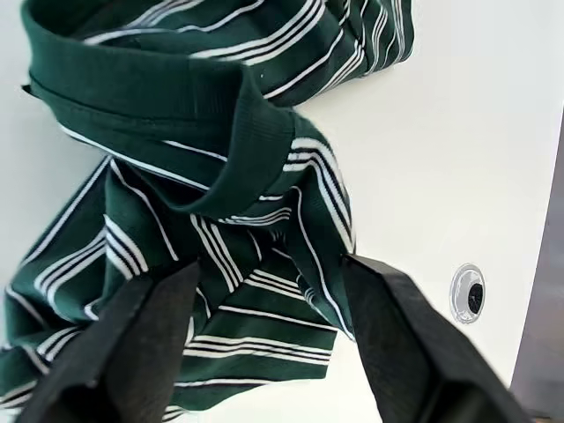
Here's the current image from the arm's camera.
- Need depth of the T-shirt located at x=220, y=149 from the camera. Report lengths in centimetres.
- 8.5 cm
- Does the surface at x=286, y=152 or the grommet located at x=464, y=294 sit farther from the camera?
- the grommet located at x=464, y=294
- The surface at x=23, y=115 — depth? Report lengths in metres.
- 0.108 m
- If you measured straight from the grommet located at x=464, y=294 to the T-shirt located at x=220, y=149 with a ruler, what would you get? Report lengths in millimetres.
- 289 mm
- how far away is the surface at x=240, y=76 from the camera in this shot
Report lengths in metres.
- 0.077 m
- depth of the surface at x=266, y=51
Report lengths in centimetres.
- 12.6 cm
